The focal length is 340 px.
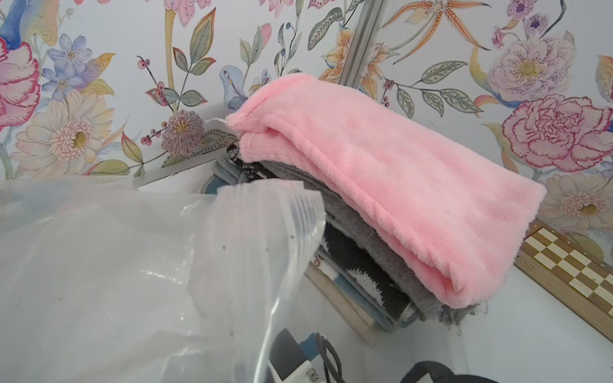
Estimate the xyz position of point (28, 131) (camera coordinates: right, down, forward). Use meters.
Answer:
(-0.350, -0.071, 0.377)

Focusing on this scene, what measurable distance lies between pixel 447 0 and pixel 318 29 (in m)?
0.257

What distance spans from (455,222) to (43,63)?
1.589ft

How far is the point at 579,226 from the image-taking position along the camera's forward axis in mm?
712

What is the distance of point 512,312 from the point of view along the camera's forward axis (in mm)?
528

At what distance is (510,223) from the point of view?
0.386m

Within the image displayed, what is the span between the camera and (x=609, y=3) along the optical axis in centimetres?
60.2

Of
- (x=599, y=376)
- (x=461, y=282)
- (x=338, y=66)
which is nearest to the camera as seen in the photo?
(x=461, y=282)

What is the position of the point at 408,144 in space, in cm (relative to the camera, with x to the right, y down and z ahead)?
(12.2, -5.5, 44.8)

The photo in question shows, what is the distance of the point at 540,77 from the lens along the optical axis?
0.677 m

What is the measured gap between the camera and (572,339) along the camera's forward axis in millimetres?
521

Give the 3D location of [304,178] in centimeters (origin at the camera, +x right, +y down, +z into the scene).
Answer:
(-0.5, -1.4, 40.1)

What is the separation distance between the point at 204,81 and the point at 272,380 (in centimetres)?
55.5

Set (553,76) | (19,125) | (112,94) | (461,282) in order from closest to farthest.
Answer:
(461,282), (19,125), (112,94), (553,76)

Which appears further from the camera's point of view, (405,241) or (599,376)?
(599,376)

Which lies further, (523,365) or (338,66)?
(338,66)

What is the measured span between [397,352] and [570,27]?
22.83 inches

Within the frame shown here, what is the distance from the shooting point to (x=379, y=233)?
1.143 ft

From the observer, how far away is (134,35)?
43.1cm

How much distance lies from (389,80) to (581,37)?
0.332 meters

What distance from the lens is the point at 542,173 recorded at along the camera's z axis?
2.364ft

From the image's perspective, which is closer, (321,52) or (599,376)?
(599,376)

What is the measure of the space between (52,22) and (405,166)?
0.428 m
